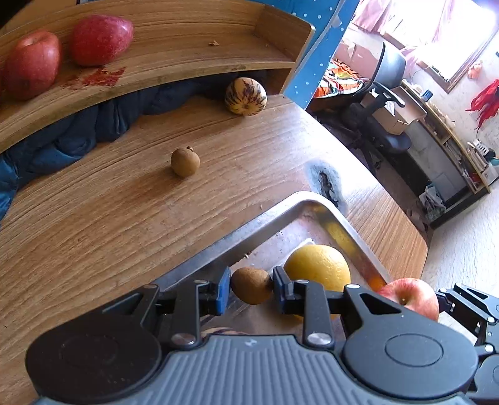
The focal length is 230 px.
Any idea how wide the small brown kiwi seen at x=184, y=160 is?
About 2.6 centimeters across.
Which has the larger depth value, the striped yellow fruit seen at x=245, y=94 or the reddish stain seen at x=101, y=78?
My answer is the striped yellow fruit.
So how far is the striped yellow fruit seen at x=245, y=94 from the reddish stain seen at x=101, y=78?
~16.7 centimeters
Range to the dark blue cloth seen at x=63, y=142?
About 16.0 centimeters from the camera.
